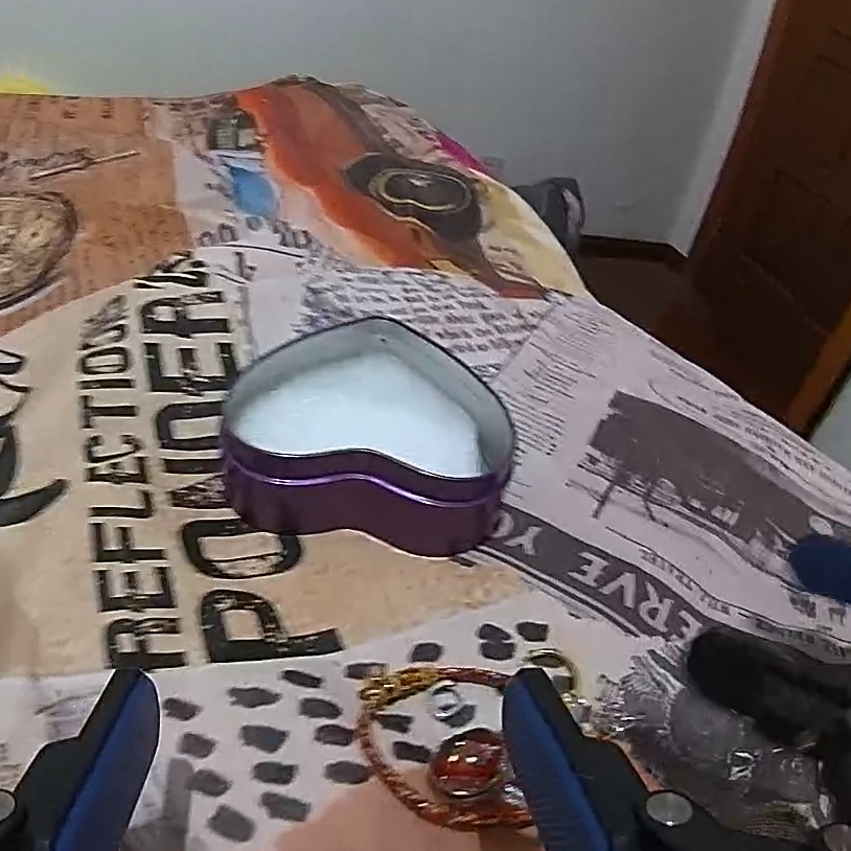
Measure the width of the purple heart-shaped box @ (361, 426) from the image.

98 mm

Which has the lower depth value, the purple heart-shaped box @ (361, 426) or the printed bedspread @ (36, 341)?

the purple heart-shaped box

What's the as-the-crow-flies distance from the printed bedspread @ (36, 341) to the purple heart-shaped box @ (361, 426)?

195 mm

